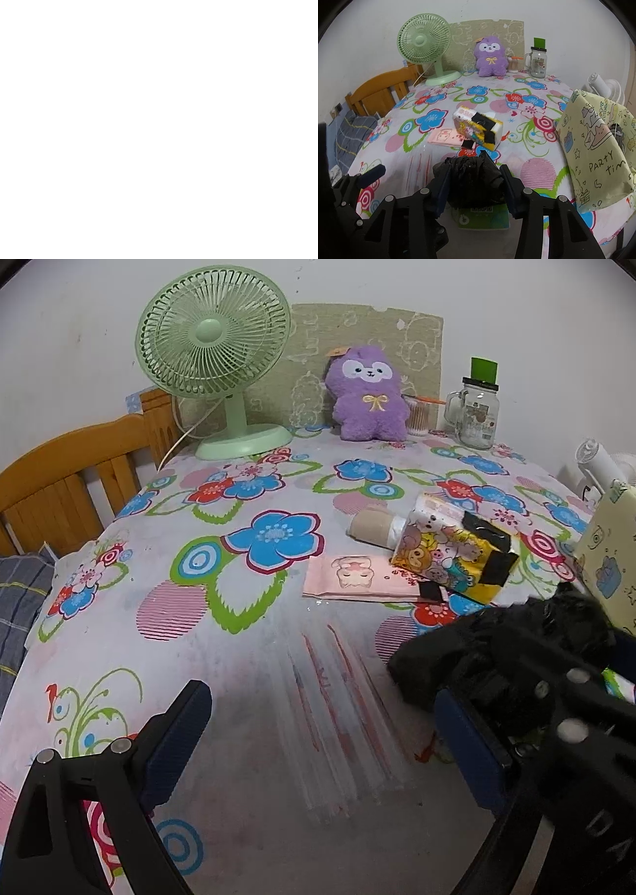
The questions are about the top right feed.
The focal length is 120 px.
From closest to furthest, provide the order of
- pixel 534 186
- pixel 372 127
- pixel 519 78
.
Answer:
pixel 534 186 < pixel 519 78 < pixel 372 127

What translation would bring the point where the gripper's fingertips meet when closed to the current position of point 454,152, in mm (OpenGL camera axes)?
(-38, 10, -71)

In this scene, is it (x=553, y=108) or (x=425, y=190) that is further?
(x=553, y=108)

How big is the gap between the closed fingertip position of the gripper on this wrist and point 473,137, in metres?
0.073

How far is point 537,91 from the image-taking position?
34.2 cm

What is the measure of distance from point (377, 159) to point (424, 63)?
1.263 ft

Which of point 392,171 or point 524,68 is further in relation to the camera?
point 524,68

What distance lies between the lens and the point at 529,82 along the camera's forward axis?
1.325ft

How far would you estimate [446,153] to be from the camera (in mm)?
200

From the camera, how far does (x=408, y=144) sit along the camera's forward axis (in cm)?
22.6

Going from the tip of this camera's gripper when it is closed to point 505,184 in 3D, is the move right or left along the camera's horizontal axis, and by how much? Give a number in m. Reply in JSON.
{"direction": "right", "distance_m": 0.022}

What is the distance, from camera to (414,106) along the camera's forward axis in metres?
0.345

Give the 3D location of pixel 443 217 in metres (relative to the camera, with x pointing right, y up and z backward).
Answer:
(-0.040, -0.100, -0.125)

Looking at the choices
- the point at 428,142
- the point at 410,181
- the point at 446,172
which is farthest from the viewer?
the point at 428,142

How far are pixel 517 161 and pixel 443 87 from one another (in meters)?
0.395

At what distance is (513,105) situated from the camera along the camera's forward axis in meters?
0.286

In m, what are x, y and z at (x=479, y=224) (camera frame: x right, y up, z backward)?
(0.003, -0.086, -0.098)

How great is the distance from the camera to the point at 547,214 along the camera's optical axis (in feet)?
0.202

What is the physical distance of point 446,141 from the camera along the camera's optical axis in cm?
20.8

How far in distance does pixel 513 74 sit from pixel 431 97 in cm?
36.2

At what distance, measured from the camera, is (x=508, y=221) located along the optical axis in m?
0.097

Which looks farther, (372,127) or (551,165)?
(372,127)

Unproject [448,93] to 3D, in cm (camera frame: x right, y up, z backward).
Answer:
(-9.1, 14.1, -38.1)

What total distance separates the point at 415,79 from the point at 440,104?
1.379ft

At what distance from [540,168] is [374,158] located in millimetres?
332

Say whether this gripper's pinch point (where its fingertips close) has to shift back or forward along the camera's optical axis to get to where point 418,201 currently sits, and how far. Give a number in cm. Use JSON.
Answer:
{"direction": "back", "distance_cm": 6.6}

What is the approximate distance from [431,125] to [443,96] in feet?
0.481
